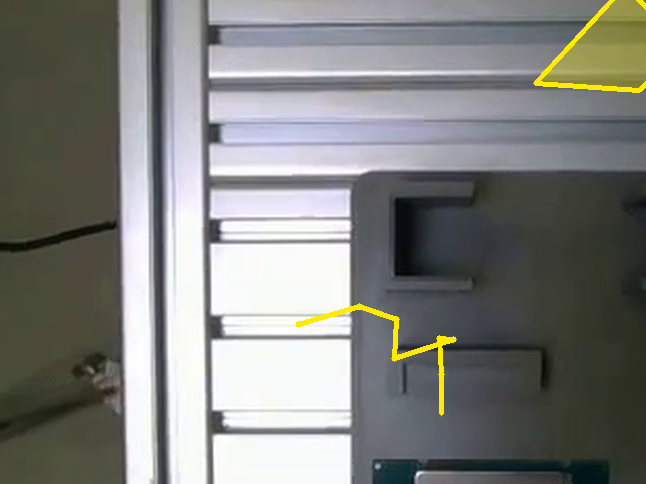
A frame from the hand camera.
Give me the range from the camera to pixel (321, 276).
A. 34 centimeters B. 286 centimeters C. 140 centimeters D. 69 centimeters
A. 34 centimeters
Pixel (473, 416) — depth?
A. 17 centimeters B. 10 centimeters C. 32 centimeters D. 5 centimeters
C. 32 centimeters
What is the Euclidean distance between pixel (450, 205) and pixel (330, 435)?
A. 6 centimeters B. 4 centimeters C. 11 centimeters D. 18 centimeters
C. 11 centimeters
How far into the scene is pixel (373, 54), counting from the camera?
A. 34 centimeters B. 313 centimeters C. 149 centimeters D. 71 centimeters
A. 34 centimeters
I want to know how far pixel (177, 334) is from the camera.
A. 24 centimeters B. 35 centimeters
B. 35 centimeters
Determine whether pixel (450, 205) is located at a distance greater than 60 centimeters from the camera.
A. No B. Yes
A. No
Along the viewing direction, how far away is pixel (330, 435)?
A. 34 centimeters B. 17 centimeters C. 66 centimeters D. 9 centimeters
A. 34 centimeters
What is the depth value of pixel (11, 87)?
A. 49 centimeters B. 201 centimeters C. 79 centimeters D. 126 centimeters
D. 126 centimeters
